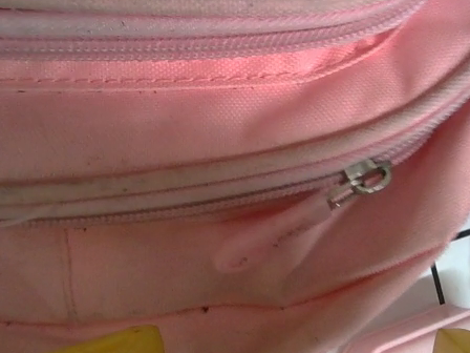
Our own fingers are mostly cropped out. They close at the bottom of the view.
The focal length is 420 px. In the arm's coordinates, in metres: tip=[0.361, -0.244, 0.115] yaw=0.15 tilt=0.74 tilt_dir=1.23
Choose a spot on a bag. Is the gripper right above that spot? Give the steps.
Bag: at (221, 100)
Spot straight below the gripper: (206, 309)
Offset right in the image ≈ -0.019 m (as if seen from straight overhead; perspective puts the point's pixel right of the landing spot)
Offset up in the image ≈ 0.056 m
Image right, in the arm's axes = (cos(yaw), sin(yaw)) = (cos(0.15), sin(0.15)) = (0.989, 0.149)
Image up, in the arm's axes = (-sin(yaw), cos(yaw)) = (-0.149, 0.989)
Move = offset right · image right + offset up · image up = -0.019 · (0.989, 0.149) + 0.056 · (-0.149, 0.989) = (-0.027, 0.053) m
Target = tip + move = (0.361, -0.244) + (-0.027, 0.053) = (0.334, -0.191) m
Distance to move = √((-0.027)² + 0.053²) = 0.059 m
Lined up (within 0.02 m)? 0.059 ≥ 0.02, so no
